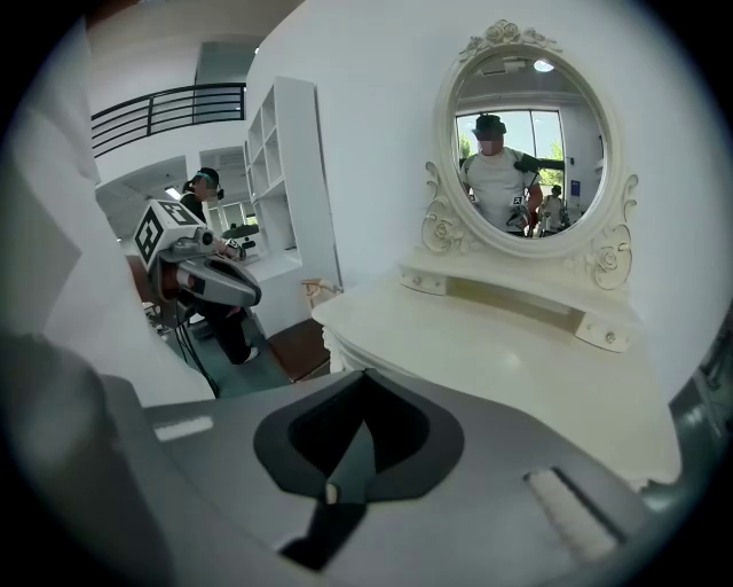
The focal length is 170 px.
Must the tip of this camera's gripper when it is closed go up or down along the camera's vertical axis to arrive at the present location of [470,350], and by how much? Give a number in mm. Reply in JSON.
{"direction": "down", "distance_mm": 75}

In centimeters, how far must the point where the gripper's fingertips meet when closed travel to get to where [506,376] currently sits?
32.5

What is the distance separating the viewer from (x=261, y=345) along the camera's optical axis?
1.51 meters

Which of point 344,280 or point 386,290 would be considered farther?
point 344,280

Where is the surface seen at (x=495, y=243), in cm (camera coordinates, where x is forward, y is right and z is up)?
(43.9, 38.5, 14.0)

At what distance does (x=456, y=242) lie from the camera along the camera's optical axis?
21.18 inches

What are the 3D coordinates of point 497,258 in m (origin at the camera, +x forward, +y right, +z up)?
(0.457, 0.405, 0.099)

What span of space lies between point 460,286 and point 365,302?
0.33 m

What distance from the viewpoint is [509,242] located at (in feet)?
1.34

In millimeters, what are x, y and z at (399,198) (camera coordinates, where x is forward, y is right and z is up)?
(660, 134, 379)

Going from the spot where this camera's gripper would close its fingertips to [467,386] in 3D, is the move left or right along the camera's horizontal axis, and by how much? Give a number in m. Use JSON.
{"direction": "right", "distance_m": 0.185}

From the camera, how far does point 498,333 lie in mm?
354

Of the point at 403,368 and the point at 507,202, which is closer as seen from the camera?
the point at 403,368

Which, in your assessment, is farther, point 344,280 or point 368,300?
point 344,280

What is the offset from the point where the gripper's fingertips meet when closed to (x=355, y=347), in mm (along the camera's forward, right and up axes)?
(288, -19, -82)

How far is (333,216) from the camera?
104.1cm

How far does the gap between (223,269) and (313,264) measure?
35.73 inches

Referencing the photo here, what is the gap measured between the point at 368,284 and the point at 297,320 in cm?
66.2

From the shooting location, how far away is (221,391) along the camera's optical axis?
40.45 inches

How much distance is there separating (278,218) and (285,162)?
76.6cm

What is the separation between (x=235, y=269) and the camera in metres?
0.20

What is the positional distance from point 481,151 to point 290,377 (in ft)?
3.75

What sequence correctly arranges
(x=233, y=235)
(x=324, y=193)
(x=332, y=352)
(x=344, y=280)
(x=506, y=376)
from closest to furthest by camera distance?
(x=506, y=376) → (x=332, y=352) → (x=324, y=193) → (x=344, y=280) → (x=233, y=235)

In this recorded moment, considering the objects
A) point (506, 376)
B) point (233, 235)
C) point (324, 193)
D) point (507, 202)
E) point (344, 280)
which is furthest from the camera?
point (233, 235)

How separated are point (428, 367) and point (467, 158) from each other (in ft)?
2.00

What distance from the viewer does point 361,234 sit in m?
0.92

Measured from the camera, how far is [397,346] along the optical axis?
37.0cm
